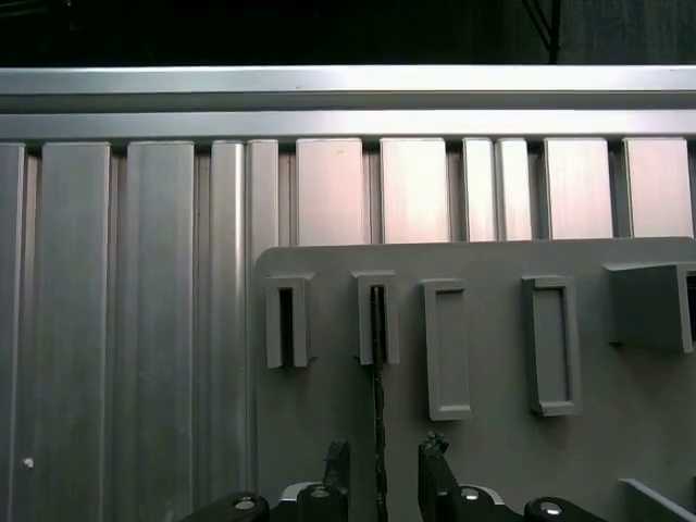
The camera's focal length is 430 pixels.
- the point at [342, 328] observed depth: 19.1 centimeters.
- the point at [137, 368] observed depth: 19.3 centimeters.
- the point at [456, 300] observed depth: 18.5 centimeters.
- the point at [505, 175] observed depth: 20.5 centimeters.
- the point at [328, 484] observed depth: 12.5 centimeters.
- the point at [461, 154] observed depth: 20.7 centimeters.
